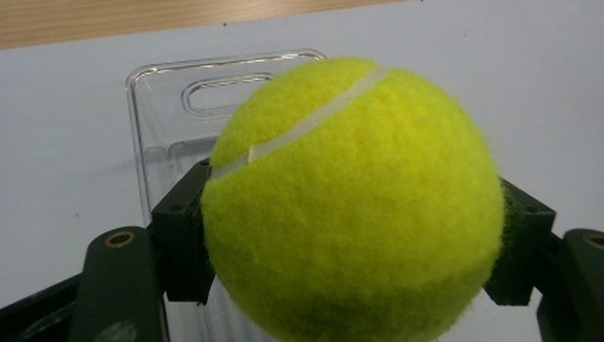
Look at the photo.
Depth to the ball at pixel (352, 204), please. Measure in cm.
Approximately 3.8 cm
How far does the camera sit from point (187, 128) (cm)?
Approximately 22.0 cm
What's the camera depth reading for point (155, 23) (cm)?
Approximately 25.9 cm
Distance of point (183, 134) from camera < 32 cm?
Yep
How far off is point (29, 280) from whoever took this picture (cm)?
Approximately 17.7 cm
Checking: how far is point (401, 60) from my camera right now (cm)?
Approximately 27.9 cm
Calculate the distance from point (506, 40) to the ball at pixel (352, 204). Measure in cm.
Approximately 36.9 cm
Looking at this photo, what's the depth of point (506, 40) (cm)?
Approximately 31.4 cm
